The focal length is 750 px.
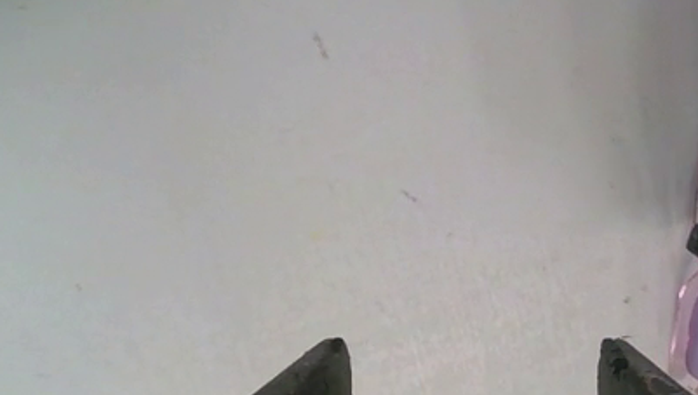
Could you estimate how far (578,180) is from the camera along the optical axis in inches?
13.41

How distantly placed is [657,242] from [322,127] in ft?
0.583

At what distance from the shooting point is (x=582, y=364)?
35.4cm

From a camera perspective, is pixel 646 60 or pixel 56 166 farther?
pixel 646 60

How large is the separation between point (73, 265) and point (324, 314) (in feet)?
0.313

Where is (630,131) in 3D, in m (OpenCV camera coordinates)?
(0.135, -0.032, 0.345)

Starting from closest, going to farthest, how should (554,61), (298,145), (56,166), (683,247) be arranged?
(56,166) < (298,145) < (554,61) < (683,247)

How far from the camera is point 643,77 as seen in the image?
1.127ft

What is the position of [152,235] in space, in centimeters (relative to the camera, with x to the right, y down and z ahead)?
(-7.2, 1.5, 29.7)

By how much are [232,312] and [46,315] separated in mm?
65

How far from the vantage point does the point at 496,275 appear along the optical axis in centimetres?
33.6

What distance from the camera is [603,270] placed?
1.148ft

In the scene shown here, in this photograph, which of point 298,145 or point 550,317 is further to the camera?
point 550,317

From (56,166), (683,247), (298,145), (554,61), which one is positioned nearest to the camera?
(56,166)

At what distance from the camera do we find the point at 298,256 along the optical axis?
0.312 metres

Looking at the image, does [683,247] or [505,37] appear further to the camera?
[683,247]

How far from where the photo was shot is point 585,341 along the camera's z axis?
353 mm

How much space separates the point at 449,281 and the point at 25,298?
16.5 centimetres

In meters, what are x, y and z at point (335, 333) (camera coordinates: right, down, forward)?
(-0.005, 0.058, 0.320)

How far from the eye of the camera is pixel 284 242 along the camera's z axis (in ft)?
1.018

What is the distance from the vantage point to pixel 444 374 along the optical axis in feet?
1.100

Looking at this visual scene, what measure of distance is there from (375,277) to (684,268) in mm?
167

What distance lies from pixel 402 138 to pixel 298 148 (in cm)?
4.4
